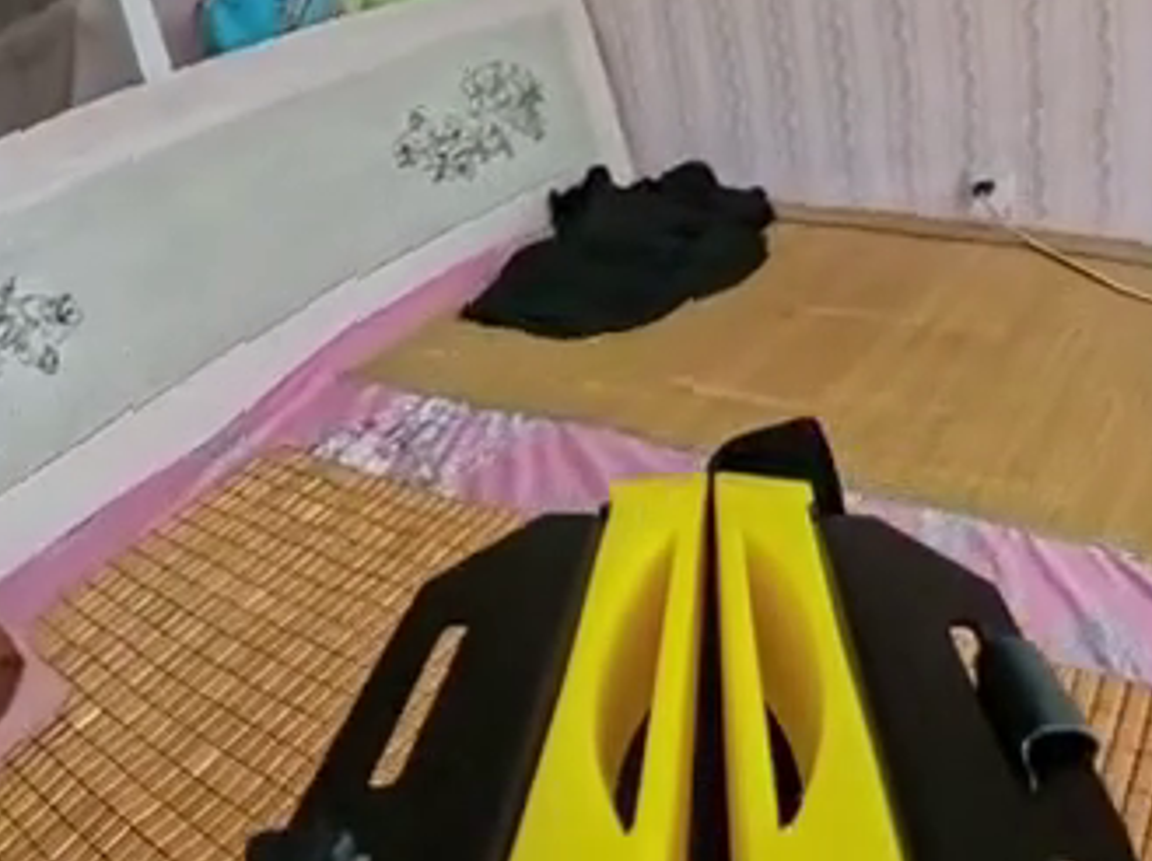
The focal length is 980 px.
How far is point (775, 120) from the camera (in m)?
1.957
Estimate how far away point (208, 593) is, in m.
1.087
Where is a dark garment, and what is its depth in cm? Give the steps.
Pixel: (642, 253)
Edge pixels: (510, 256), (765, 246)
Size in pixels = √((765 - 510)² + (256 - 246)²) = 255 px
Real size ≈ 45.1 cm
Distance from the camera = focal length · real size / size in pixels = 980 · 45.1 / 255 = 173.3 cm
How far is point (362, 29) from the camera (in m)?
1.528
